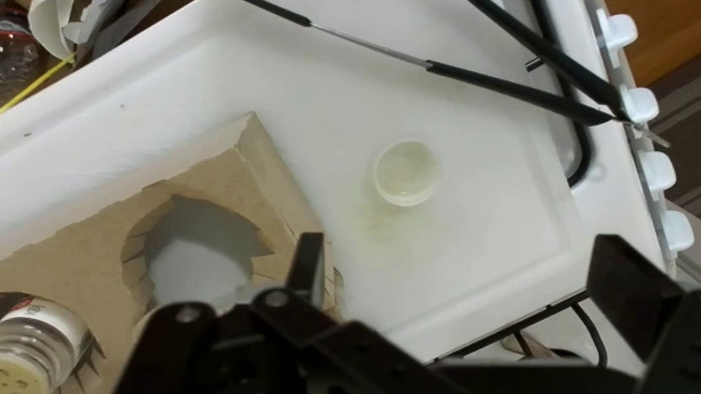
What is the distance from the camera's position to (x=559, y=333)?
0.467 meters

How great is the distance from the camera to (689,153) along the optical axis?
1.272m

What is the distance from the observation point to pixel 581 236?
1.188ft

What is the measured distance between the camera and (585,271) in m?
0.422

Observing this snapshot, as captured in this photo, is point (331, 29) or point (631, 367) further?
point (631, 367)

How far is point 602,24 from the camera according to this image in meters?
0.330

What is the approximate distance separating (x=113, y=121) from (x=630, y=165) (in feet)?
1.238

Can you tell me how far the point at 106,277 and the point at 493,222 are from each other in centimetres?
24.8

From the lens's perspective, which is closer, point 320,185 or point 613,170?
point 320,185

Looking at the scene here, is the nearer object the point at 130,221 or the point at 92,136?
the point at 130,221

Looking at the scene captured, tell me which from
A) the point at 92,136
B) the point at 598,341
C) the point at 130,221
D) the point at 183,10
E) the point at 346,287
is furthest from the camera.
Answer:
the point at 598,341

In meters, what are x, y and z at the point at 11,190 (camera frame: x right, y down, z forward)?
(-0.215, -0.004, 0.319)

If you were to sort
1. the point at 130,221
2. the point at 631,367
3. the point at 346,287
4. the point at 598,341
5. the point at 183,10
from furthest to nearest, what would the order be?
the point at 631,367 > the point at 598,341 > the point at 346,287 > the point at 183,10 > the point at 130,221

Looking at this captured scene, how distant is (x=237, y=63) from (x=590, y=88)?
0.216m

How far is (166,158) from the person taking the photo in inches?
11.22

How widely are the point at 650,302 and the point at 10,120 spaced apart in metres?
0.343

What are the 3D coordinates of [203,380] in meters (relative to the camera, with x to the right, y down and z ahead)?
(-0.029, 0.036, 0.098)

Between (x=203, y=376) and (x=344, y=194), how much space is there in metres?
0.240

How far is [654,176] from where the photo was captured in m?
0.434

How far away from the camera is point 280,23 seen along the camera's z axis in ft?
0.951

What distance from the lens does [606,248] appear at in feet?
0.478

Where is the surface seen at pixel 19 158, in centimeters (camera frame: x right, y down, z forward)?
(-20.5, -2.4, 31.2)

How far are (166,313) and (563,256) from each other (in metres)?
0.329
